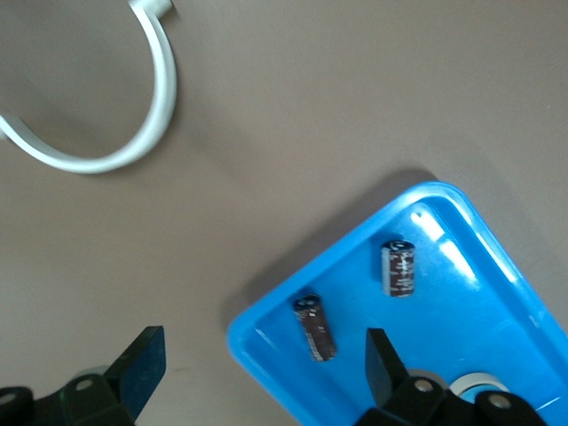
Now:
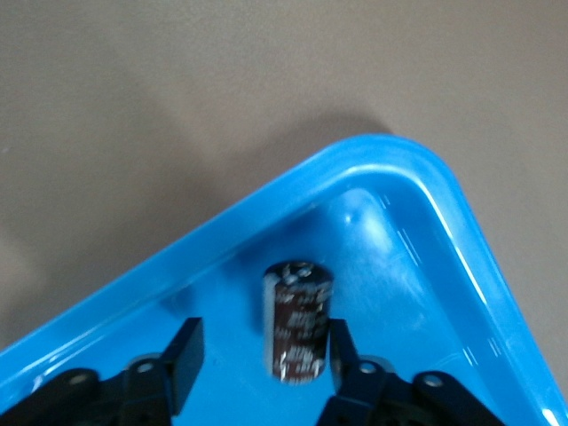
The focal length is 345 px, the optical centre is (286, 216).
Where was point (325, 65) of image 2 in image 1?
[398, 149]
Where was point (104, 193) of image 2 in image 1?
[298, 220]
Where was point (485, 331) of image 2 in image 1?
[491, 263]
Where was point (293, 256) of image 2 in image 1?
[391, 239]
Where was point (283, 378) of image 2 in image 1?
[394, 295]
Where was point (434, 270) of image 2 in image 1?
[463, 237]
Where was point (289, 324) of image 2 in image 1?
[396, 268]
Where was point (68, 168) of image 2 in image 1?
[282, 210]
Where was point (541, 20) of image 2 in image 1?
[498, 116]
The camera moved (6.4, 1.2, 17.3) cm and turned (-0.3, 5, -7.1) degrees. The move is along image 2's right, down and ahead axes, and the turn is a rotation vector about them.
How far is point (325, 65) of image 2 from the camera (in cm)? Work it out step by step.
Match in image 1: (398, 149)
Lens distortion: small
Without the rotation = (398, 149) rotated by (0.3, -5, 7.1) degrees = (373, 161)
Disparity in y = 161 - 65 = 96 px
Pixels from centre = 161 - 216 = -55 px
Depth = (focal length · move down - pixels from centre · move ahead) / disparity = (345 · 1.2 - (-55) · 17.3) / 96 = (414 - (-951.5)) / 96 = 1365.5 / 96 = 14.2 cm
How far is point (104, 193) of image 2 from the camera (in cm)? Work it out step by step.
Match in image 1: (298, 220)
Lens distortion: small
Without the rotation = (298, 220) rotated by (0.3, -5, 7.1) degrees = (267, 218)
Disparity in x = 267 - 104 = 163 px
Pixels from centre = 267 - 286 = -19 px
Depth = (focal length · move right - pixels from centre · move ahead) / disparity = (345 · 6.4 - (-19) · 17.3) / 163 = (2208 - (-328.7)) / 163 = 2536.7 / 163 = 15.6 cm
